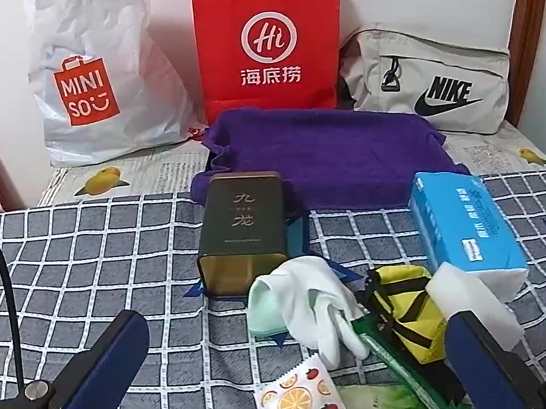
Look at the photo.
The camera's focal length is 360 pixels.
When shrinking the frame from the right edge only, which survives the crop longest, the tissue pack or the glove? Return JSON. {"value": "the glove"}
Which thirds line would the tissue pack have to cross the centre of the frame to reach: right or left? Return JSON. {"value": "left"}
